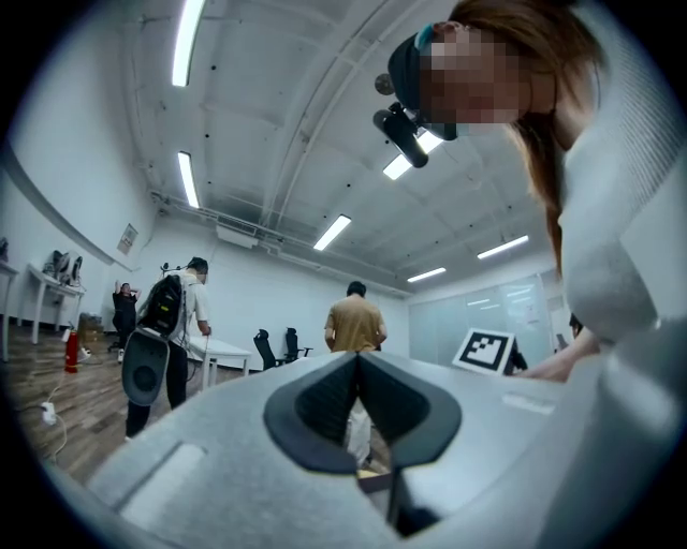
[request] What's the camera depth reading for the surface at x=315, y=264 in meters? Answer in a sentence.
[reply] From the viewpoint of this photo, the surface at x=315, y=264 is 3.54 m away.
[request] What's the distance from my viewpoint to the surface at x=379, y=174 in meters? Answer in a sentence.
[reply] From the look of it, the surface at x=379, y=174 is 2.30 m from the camera.
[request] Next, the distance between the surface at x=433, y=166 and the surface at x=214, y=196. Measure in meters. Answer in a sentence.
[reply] The straight-line distance between the surface at x=433, y=166 and the surface at x=214, y=196 is 3.93 m.
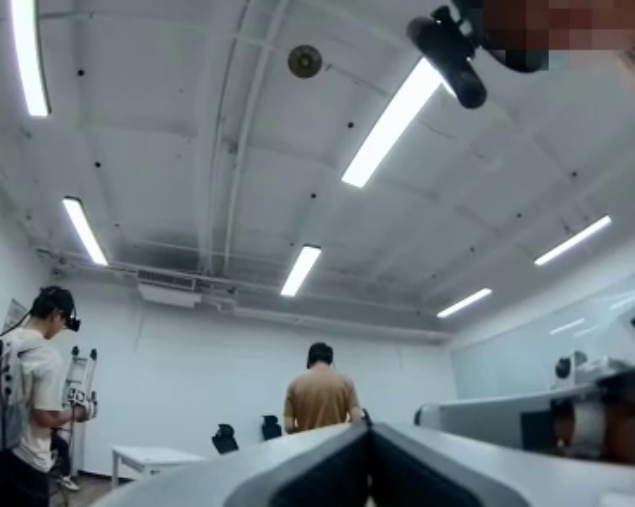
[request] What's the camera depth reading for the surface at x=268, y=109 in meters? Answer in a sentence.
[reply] From the viewpoint of this photo, the surface at x=268, y=109 is 2.16 m away.
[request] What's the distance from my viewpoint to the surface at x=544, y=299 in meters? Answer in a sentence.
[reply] From the look of it, the surface at x=544, y=299 is 3.26 m from the camera.
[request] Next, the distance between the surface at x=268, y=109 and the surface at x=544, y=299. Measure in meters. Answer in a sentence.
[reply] The straight-line distance between the surface at x=268, y=109 and the surface at x=544, y=299 is 4.66 m.
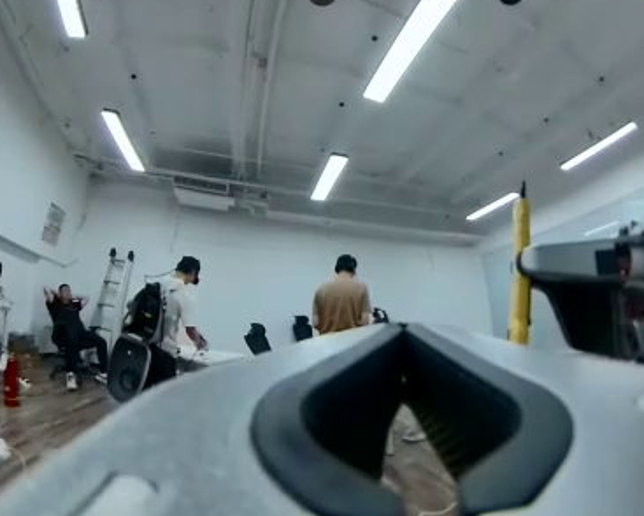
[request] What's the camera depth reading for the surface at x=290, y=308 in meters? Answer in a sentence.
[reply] From the viewpoint of this photo, the surface at x=290, y=308 is 4.10 m away.
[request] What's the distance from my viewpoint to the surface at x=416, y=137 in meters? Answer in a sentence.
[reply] From the look of it, the surface at x=416, y=137 is 3.22 m from the camera.
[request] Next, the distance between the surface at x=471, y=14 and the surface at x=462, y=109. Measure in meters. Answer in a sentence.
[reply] The straight-line distance between the surface at x=471, y=14 and the surface at x=462, y=109 is 1.30 m.
